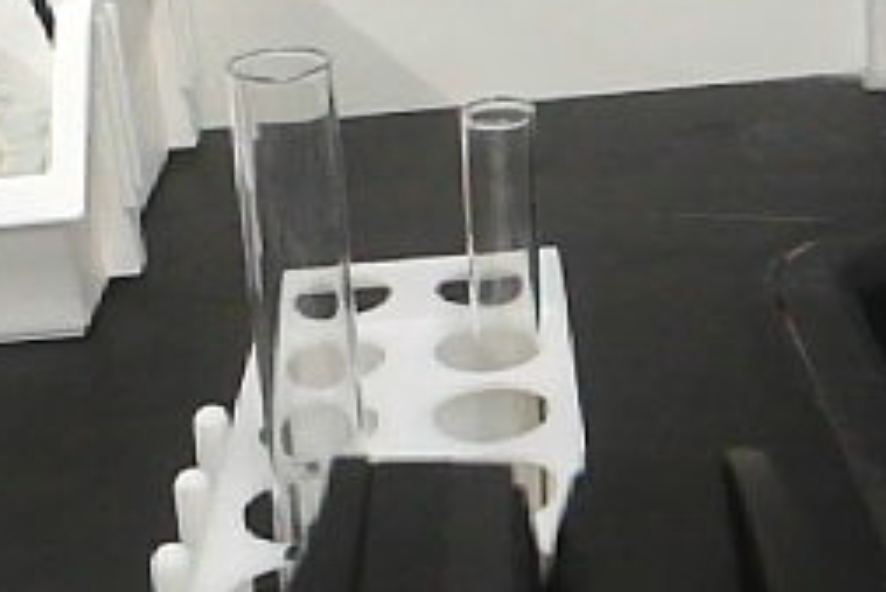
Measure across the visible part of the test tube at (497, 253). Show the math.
Physical size ≈ 5.5 cm
Opposite edges: (497, 99), (497, 366)
Size in the image = 366 - 99 = 267 px
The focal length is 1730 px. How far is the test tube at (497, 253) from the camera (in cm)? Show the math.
Distance = focal length · physical size / size in the image = 1730 · 5.5 / 267 = 35.6 cm
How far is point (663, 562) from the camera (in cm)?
10.3
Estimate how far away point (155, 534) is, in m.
0.483
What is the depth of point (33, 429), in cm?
54.5
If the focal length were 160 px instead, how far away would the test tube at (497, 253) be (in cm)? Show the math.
Distance = focal length · physical size / size in the image = 160 · 5.5 / 267 = 3.3 cm
